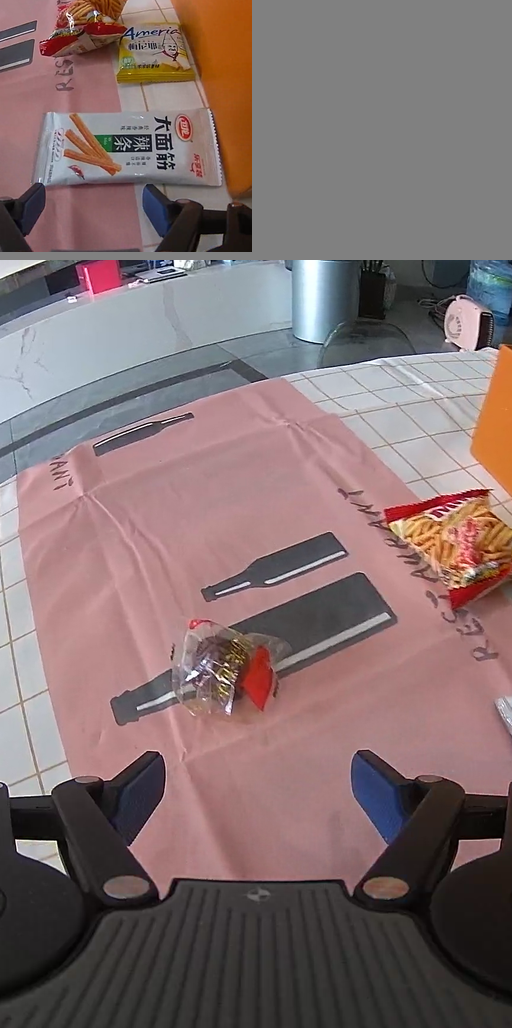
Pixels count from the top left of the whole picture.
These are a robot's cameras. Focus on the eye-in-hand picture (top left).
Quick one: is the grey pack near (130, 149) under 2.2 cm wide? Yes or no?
No.
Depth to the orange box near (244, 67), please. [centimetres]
11.7 cm.
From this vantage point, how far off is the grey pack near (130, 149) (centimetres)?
17.3 cm.
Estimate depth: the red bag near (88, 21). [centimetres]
19.3 cm.
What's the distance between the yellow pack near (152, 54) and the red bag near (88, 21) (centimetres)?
6.2 cm.
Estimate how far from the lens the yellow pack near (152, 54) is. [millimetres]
201 mm.
